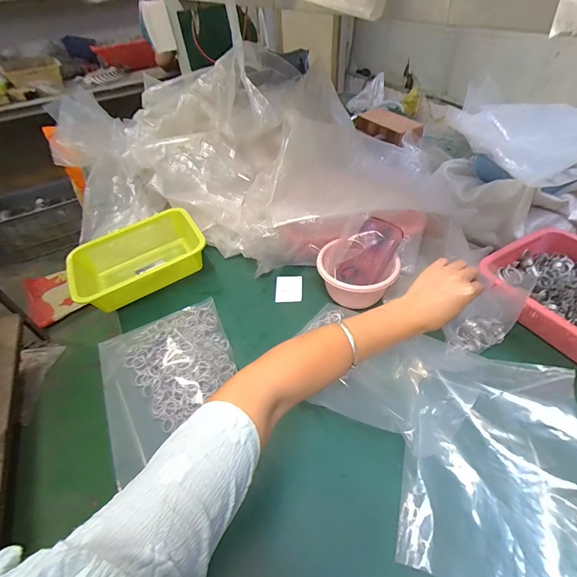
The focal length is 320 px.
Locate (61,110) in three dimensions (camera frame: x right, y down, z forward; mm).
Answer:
(-630, -493, 892)

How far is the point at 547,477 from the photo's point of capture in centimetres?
38.1

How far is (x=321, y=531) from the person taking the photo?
0.400 m

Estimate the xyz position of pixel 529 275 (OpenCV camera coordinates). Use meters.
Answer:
(0.442, -0.024, 0.591)

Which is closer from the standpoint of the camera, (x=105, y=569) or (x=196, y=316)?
(x=105, y=569)

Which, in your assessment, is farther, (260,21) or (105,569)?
(260,21)

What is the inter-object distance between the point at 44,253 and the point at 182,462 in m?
2.711

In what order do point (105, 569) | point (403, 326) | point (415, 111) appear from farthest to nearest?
1. point (415, 111)
2. point (403, 326)
3. point (105, 569)

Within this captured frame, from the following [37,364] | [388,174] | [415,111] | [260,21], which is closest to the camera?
[388,174]

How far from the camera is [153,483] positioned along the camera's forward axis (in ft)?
0.724

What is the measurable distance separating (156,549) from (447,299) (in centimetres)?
36.6

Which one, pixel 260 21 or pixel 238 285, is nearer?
pixel 238 285

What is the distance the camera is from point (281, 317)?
2.077ft

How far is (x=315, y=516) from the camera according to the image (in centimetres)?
41.0

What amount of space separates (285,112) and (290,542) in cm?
76.3

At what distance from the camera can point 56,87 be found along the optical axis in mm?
1561

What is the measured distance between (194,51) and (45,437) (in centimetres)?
161.3

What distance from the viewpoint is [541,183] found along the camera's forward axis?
22.73 inches

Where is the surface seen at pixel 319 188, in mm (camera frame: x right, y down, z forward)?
(63, -206, 660)

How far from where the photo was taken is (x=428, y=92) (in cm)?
219.6

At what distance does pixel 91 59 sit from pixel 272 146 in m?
1.851

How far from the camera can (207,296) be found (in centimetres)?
69.8

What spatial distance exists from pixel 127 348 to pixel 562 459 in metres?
0.651
